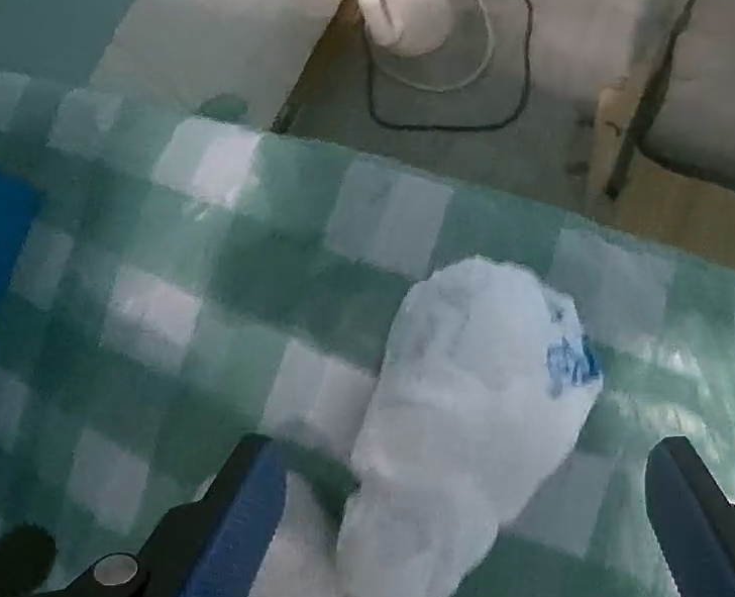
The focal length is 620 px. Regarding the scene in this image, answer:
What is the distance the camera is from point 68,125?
0.229 m

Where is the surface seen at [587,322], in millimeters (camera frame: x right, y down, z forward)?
(61, 7, 166)

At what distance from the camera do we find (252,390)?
191 millimetres

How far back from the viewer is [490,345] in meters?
0.134

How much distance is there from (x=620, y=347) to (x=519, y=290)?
1.79 inches

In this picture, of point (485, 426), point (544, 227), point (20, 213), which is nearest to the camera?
point (485, 426)

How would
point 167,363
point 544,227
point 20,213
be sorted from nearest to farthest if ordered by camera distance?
point 544,227 → point 167,363 → point 20,213

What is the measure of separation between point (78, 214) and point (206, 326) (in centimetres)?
7.6

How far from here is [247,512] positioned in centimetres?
9.9

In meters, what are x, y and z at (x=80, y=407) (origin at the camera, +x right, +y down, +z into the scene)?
(-0.106, 0.039, 0.208)

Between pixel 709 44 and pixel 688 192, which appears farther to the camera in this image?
pixel 688 192

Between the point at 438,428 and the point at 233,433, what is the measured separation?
3.23 inches

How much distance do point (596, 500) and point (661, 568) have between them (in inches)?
1.13

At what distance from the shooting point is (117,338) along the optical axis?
0.207 m

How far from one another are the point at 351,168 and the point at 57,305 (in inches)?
4.93

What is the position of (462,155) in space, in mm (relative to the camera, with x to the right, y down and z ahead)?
(143, -220, 928)

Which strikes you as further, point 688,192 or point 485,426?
point 688,192

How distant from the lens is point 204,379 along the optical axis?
0.643 feet

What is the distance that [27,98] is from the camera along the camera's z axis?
24.1cm

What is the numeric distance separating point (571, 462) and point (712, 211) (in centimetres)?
79.0

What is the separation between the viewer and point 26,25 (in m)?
0.505

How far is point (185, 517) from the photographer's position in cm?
9.1

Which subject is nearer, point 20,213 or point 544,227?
point 544,227
